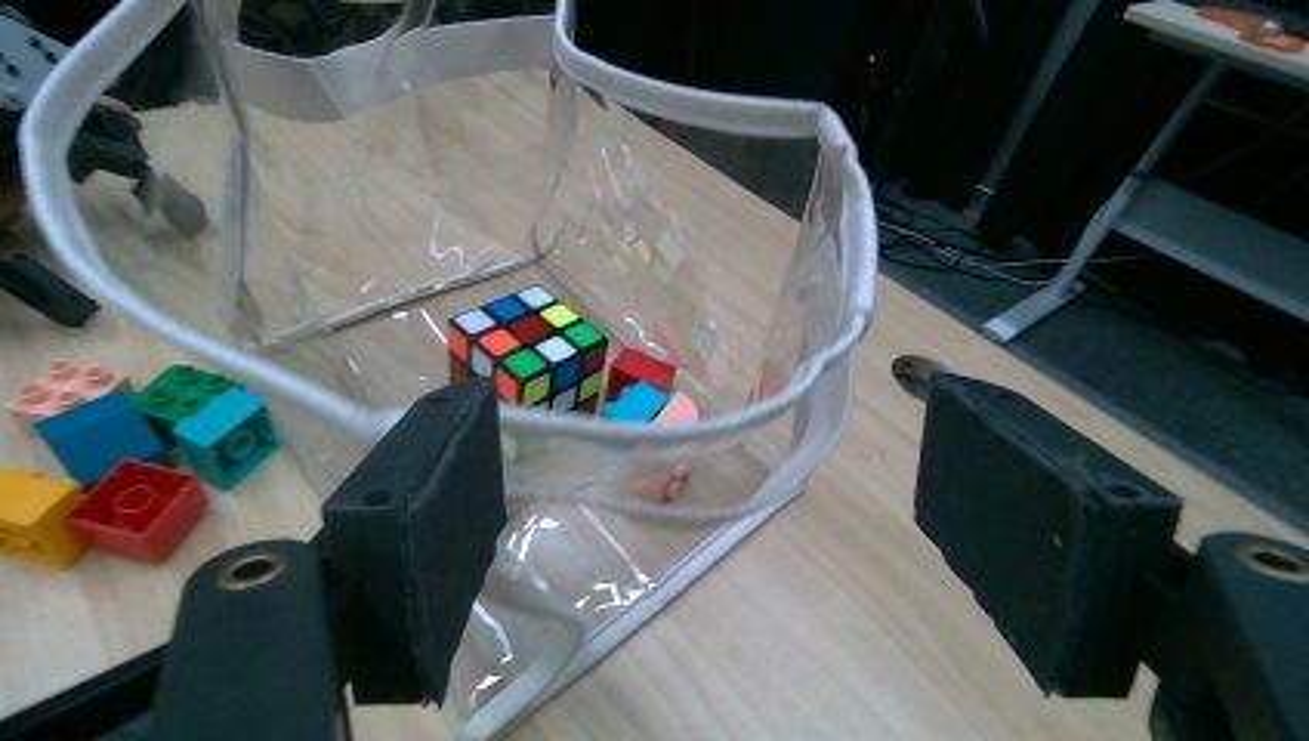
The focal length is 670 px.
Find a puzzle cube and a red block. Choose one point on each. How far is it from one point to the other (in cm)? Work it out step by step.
Puzzle cube: pixel (526, 344), depth ≈ 31.8 cm
Red block: pixel (137, 514), depth ≈ 26.2 cm
Gap in the image plane ≈ 15.9 cm
Depth gap = 31.8 − 26.2 = 5.6 cm
Straight-line distance = √(gap in the image plane² + depth gap²) = √(15.9² + 5.6²) = 16.9 cm
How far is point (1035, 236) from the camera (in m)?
2.018
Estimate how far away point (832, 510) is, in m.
0.351
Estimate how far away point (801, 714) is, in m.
0.271
